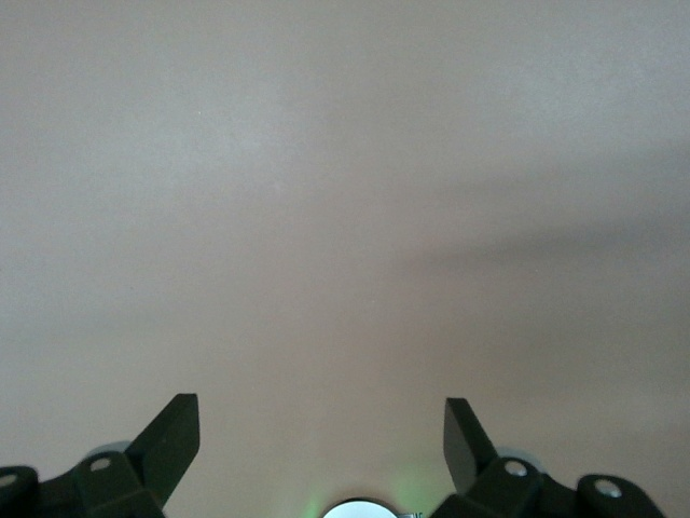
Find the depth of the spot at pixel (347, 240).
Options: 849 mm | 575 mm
575 mm
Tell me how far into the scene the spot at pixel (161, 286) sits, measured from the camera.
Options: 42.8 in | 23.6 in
23.6 in
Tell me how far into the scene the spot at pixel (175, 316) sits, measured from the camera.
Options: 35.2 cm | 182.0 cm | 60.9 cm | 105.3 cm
60.9 cm
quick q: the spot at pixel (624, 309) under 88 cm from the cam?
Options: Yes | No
Yes
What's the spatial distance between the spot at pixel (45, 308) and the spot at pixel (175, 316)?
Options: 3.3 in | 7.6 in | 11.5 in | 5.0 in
7.6 in
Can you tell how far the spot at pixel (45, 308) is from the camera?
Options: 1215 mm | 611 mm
611 mm
